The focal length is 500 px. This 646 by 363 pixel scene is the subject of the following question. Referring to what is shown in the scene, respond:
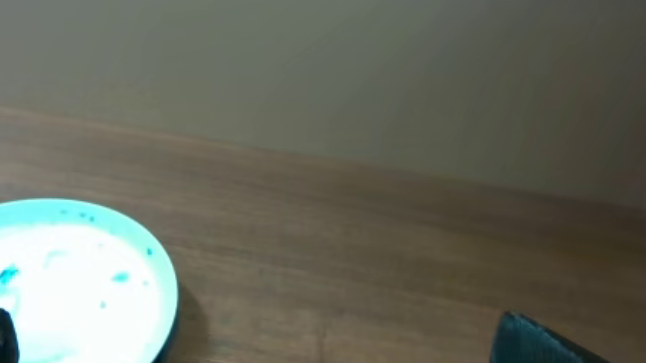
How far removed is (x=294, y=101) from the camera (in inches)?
23.56

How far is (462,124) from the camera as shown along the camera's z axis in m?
0.631

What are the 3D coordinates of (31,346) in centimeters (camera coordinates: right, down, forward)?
(-17.3, 9.9, 27.6)

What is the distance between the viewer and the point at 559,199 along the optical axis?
0.689 meters

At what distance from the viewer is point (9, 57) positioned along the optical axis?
54.0cm

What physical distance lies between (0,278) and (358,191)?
1.233 feet

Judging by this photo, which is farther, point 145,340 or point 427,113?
point 427,113

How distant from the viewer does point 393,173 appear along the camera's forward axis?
648 millimetres

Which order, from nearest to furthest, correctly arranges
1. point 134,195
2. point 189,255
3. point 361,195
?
point 189,255 < point 134,195 < point 361,195

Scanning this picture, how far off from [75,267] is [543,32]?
21.24 inches

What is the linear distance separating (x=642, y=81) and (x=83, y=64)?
658 mm

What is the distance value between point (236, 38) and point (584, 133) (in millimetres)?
439

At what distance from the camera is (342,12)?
0.551 metres

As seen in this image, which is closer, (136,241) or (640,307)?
(136,241)

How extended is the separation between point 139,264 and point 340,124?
339 mm

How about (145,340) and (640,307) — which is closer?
(145,340)

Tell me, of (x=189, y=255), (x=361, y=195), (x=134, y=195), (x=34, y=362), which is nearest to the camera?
(x=34, y=362)

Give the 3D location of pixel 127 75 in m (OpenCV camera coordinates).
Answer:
(-0.236, -0.127, 0.564)

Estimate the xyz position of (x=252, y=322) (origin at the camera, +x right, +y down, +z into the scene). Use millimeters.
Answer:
(-52, 101, 359)

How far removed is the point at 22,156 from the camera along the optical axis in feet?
1.570

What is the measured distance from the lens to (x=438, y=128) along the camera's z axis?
2.071 feet

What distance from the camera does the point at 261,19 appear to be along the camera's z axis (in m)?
0.546

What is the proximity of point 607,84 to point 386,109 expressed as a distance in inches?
10.06
